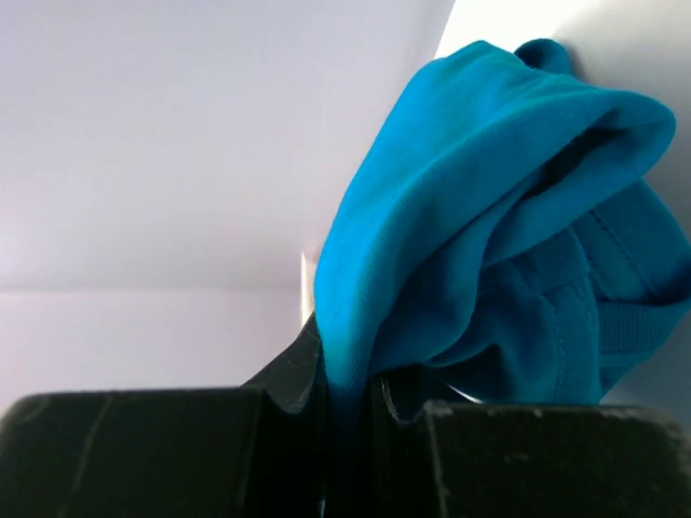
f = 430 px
Input: Tell me the depth offset from point (x=186, y=150) to point (x=41, y=323). In cm, please. Roughly is fine. Digits only.
Output: 42
Input: Camera-to-point (x=405, y=80) range? In cm, please. Roughly is fine. Digits only.
Output: 40
Input: Please tell me the depth of point (x=653, y=342) as seen from the camera. In cm, please. Roughly is fine. Digits only.
Output: 12
Input: Relative to the camera, is point (x=287, y=301) nearer than point (x=667, y=232)?
Output: no
